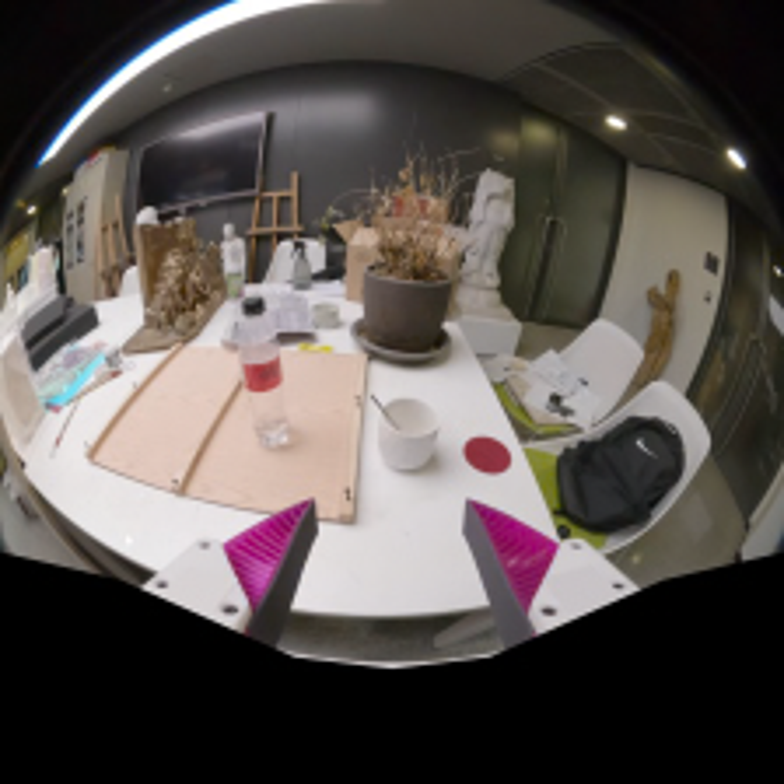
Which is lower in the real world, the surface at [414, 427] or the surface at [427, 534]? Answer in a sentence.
The one that's lower is the surface at [427, 534].

